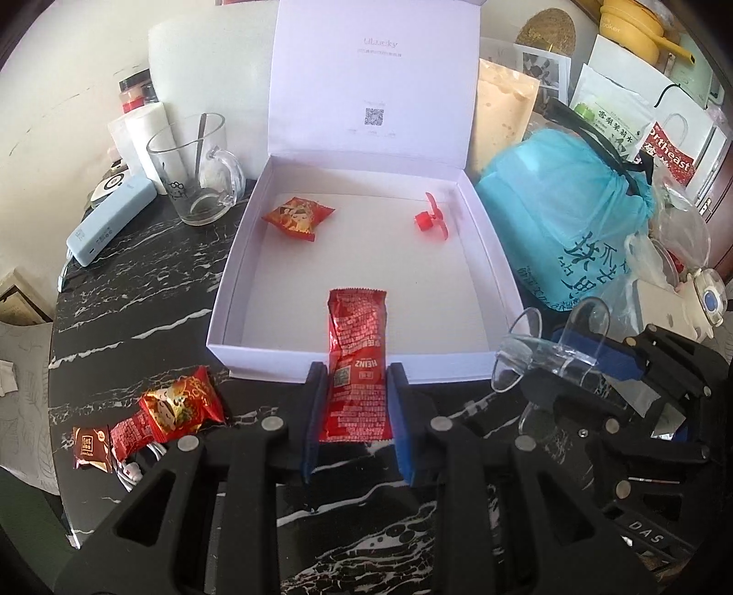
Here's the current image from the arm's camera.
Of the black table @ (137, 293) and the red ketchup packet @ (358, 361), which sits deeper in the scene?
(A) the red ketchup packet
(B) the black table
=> B
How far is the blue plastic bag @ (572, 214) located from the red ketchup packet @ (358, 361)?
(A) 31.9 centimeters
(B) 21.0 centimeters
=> B
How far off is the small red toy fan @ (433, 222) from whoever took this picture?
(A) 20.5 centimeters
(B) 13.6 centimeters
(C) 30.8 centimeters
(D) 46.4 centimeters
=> C
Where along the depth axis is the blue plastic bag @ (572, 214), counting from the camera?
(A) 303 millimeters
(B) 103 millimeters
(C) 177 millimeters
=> C
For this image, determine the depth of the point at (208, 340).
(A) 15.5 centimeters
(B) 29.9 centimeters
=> A
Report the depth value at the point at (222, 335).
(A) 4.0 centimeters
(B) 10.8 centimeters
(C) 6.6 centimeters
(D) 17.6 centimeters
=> D
